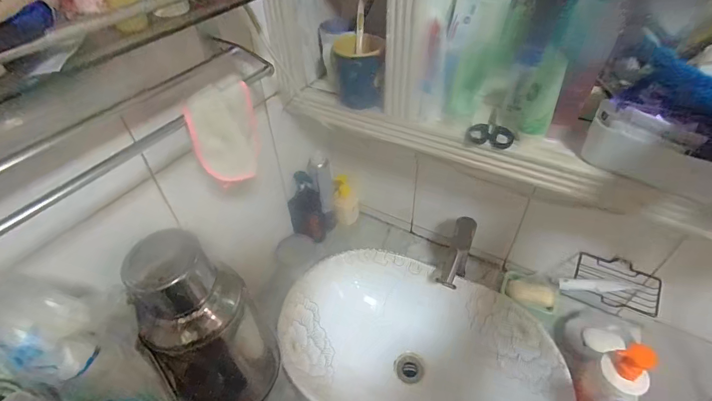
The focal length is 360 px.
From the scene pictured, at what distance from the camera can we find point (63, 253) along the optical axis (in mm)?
465

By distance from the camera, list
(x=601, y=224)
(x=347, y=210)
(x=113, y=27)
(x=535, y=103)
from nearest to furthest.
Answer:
(x=113, y=27), (x=535, y=103), (x=601, y=224), (x=347, y=210)

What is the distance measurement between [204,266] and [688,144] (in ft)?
2.043

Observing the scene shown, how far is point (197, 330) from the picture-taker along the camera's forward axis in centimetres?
52.4

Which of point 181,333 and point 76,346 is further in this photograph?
point 181,333

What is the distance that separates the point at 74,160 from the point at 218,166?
0.528 ft

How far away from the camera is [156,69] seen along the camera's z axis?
0.469m

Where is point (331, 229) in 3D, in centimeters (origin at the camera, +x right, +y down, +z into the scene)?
(-7.0, 8.1, 102.5)

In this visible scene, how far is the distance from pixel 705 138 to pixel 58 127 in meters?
0.706

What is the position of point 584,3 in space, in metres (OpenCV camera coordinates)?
(0.301, -0.260, 0.479)

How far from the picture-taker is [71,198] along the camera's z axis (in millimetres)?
453

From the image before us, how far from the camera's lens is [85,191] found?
1.533 feet

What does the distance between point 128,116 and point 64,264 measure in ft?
0.683

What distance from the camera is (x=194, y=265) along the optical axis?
49.2 centimetres

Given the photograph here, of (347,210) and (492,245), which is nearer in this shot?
(492,245)

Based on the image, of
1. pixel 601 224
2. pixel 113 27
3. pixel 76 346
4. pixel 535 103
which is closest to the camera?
pixel 113 27

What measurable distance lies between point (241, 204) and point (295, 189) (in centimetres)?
15.6

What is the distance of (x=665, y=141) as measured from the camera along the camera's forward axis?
1.404 ft

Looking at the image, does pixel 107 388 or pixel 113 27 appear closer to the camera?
pixel 113 27

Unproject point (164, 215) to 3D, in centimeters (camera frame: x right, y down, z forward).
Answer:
(-31.1, 2.4, 59.2)

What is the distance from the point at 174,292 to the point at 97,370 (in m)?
0.113

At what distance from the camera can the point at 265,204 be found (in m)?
0.819

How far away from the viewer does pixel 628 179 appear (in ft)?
1.566
